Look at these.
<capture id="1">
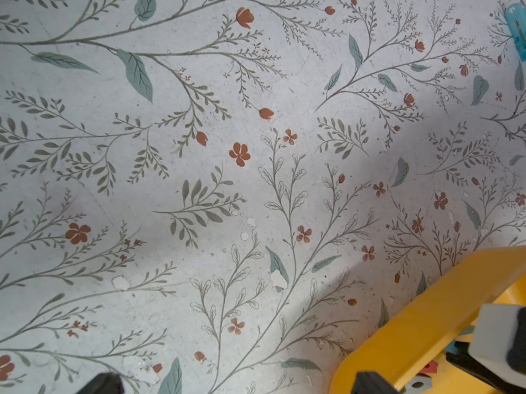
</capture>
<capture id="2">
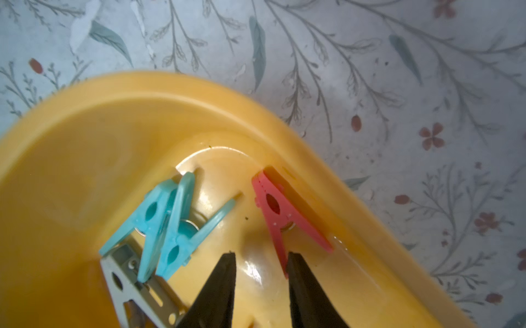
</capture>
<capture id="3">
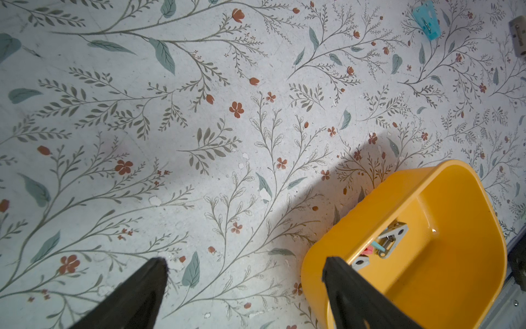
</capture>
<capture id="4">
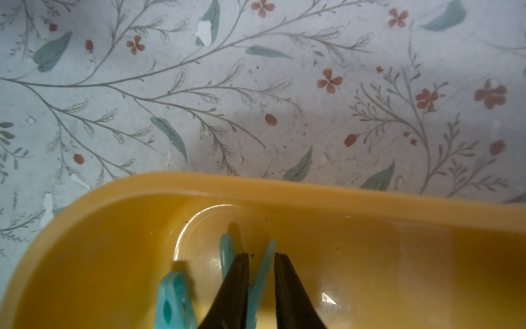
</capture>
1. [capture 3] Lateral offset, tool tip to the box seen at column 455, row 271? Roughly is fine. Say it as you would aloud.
twenty-nine centimetres right
